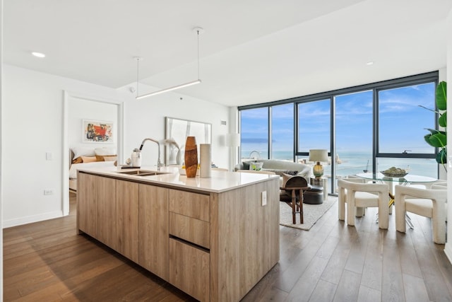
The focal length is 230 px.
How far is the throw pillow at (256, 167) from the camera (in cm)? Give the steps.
Opposite edges: (249, 166), (262, 166)
Actual size ≈ 34.0 cm
Apparent size = 262 - 249 = 13 px
Depth = focal length × actual size / apparent size = 230 × 34.0 / 13 = 601.5 cm
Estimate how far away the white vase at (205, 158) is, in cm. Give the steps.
Opposite edges: (205, 143), (205, 178)
Actual size ≈ 32.2 cm
Apparent size = 178 - 143 = 35 px
Depth = focal length × actual size / apparent size = 230 × 32.2 / 35 = 211.6 cm
